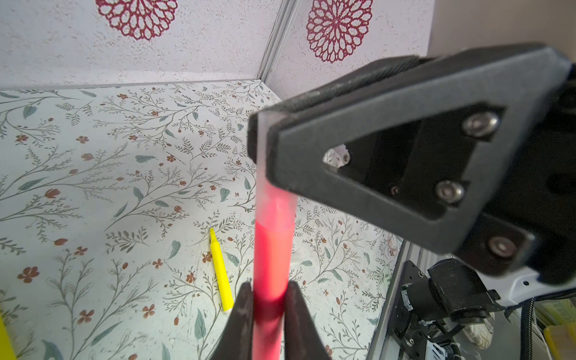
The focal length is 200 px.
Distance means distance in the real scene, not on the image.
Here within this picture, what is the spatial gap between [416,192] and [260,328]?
3.42 inches

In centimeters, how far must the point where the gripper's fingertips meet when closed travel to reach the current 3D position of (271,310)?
2.3

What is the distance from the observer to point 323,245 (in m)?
0.429

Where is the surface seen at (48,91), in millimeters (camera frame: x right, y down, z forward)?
(-424, -155, 382)

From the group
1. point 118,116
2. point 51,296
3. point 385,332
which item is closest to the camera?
point 51,296

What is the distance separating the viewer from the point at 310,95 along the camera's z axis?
6.9cm

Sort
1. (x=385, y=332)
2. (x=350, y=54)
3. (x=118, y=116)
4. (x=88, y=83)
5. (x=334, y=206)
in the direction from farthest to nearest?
(x=350, y=54) > (x=88, y=83) > (x=118, y=116) > (x=385, y=332) > (x=334, y=206)

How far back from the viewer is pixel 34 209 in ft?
0.876

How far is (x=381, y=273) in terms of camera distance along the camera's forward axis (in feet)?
1.470

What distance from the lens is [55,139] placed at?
33.4 centimetres

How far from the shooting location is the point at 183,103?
0.524m

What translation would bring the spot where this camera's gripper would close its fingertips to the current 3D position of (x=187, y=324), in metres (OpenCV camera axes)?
(-0.107, 0.126, 0.167)

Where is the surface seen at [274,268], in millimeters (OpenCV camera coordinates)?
(1, 36, 86)

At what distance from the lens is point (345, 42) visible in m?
0.627

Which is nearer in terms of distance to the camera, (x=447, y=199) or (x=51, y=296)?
(x=447, y=199)

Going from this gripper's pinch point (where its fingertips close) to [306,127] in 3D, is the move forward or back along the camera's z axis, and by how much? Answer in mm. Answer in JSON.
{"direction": "back", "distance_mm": 41}

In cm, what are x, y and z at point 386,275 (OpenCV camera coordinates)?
(26.0, 20.5, 45.2)

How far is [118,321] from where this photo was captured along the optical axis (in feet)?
0.778

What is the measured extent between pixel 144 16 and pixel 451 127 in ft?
2.007

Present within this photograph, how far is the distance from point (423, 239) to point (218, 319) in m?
0.289

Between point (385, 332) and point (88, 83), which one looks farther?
point (88, 83)

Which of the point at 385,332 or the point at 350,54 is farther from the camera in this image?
the point at 350,54

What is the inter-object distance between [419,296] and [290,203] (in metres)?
0.474

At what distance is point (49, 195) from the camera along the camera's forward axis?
28.3 centimetres

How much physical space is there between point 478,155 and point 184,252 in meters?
0.337

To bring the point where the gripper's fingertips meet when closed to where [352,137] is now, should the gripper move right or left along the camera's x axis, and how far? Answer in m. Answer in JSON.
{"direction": "right", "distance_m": 0.024}

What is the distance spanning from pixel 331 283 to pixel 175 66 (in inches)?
25.77
